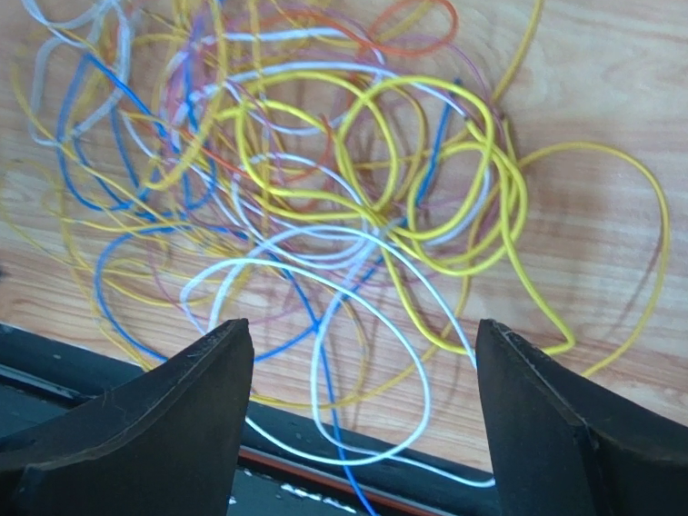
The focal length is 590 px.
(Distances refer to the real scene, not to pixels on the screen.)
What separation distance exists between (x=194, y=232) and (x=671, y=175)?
0.704ft

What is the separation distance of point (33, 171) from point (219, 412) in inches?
10.81

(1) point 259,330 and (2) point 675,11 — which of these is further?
(1) point 259,330

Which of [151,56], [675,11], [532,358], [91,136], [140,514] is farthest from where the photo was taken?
[91,136]

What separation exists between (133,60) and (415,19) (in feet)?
0.472

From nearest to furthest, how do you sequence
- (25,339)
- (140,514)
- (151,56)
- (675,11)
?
(140,514) < (675,11) < (151,56) < (25,339)

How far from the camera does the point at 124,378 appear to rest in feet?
1.126

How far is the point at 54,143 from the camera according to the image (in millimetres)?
322

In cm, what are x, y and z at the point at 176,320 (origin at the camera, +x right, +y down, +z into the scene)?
(-8.7, 3.3, 31.0)

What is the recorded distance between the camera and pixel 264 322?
0.291 m

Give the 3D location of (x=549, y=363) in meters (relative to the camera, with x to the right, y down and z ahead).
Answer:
(0.038, 0.020, 0.106)

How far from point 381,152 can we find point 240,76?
7.6cm

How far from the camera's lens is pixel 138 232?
1.016ft

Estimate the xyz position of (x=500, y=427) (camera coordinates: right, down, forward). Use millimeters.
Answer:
(31, 33, 114)

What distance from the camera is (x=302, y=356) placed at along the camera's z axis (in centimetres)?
28.6

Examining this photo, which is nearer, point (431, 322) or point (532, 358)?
point (532, 358)

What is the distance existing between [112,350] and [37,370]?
0.262ft

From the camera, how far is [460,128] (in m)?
0.239

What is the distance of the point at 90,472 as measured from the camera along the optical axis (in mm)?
63

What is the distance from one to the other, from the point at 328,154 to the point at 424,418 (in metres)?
0.122

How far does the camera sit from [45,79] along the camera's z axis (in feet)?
1.039

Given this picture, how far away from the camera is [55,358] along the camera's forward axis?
36.6cm

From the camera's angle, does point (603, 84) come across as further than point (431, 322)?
No
